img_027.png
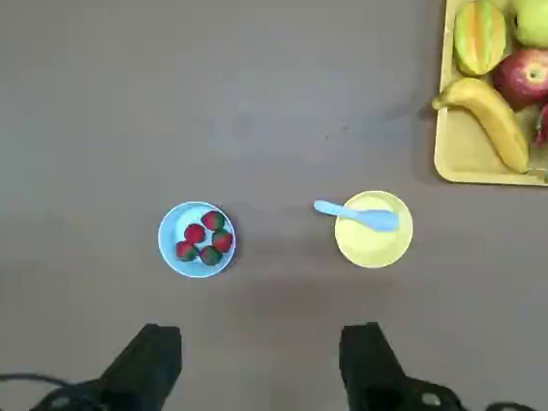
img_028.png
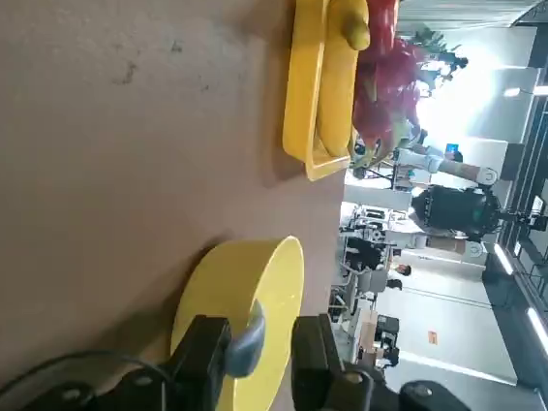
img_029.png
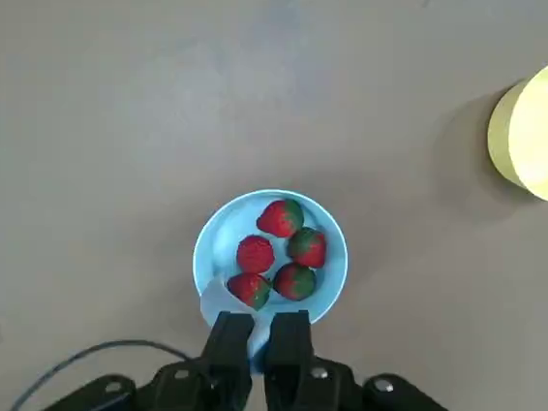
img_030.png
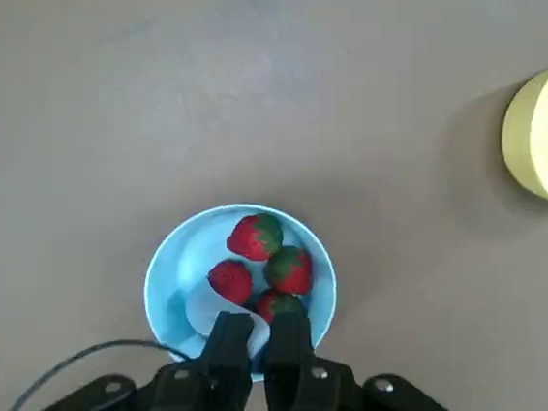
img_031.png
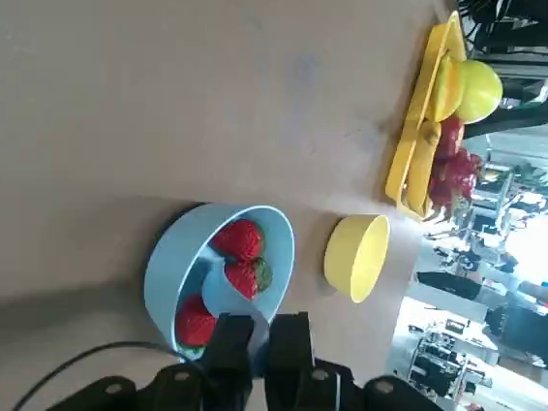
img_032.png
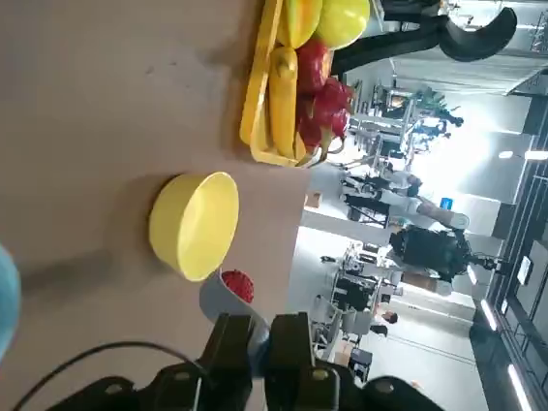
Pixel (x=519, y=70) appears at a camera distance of 5416 mm.
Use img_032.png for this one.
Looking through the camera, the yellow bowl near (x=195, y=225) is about 448 mm away.
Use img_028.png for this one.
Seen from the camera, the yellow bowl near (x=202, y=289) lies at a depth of 199 mm.
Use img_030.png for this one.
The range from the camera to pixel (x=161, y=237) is 269 mm.
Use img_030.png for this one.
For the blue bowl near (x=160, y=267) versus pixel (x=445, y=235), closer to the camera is the blue bowl near (x=160, y=267).
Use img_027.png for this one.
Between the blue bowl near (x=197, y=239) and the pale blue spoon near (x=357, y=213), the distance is 257 mm.
